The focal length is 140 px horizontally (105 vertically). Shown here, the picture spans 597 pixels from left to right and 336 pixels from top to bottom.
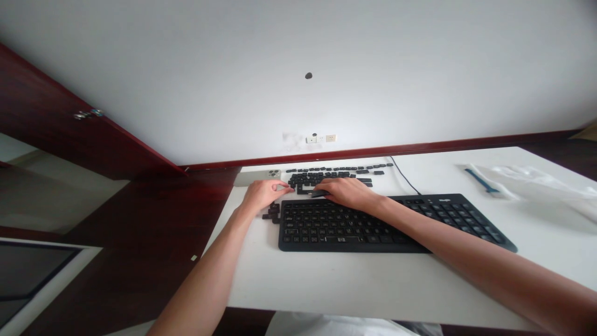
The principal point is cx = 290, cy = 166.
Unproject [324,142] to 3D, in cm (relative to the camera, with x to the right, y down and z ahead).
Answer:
(31.6, -30.2, 135.1)

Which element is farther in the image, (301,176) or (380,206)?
(301,176)

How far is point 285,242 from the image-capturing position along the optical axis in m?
0.319

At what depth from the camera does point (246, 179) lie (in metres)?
0.504

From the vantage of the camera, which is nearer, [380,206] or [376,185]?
[380,206]

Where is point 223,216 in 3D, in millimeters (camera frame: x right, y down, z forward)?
(-191, 183, 412)

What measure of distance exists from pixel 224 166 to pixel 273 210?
1707 mm

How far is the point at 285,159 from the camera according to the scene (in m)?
1.630

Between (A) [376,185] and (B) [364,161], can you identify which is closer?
(A) [376,185]

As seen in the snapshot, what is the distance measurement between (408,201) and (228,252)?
42.2cm

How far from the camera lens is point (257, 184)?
0.373 m

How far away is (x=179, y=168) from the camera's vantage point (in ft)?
5.820

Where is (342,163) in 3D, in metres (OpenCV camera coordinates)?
(0.176, -0.015, 0.490)

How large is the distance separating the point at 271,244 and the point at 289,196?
0.505ft

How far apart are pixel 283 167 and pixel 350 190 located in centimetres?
26.8

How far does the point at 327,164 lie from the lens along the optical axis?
501 mm

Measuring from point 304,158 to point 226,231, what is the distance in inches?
51.93

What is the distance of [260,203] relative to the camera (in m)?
0.350

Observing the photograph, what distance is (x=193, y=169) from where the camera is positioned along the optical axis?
74.56 inches

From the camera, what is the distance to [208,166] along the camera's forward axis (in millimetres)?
1883

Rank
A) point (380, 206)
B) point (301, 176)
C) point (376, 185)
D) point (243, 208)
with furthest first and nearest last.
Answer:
point (301, 176), point (376, 185), point (243, 208), point (380, 206)

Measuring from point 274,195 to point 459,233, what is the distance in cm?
34.4

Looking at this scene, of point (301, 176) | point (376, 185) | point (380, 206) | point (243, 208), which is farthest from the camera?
point (301, 176)
